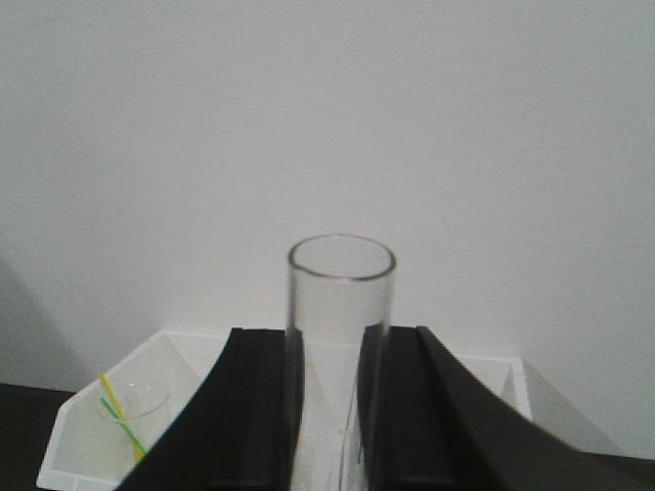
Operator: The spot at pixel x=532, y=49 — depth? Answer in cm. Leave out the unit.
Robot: 50.9
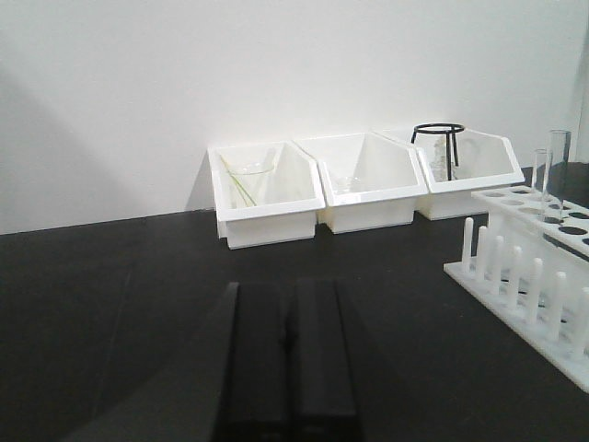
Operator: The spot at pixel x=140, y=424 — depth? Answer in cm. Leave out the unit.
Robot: 6.3
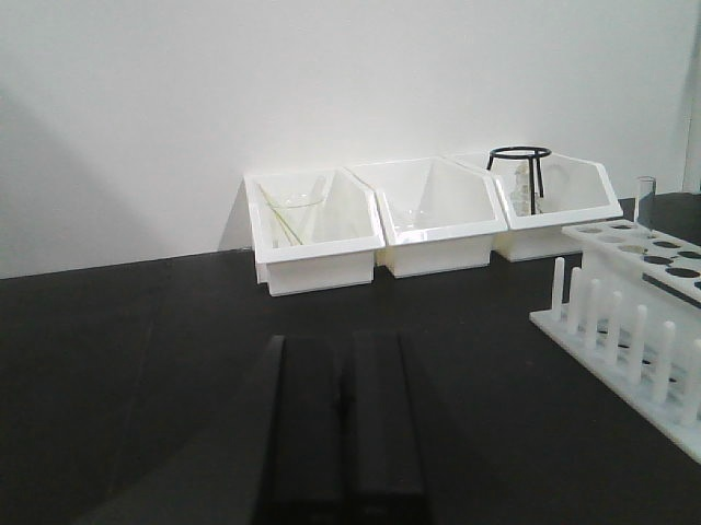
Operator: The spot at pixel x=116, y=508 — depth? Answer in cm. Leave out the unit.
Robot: 6.4
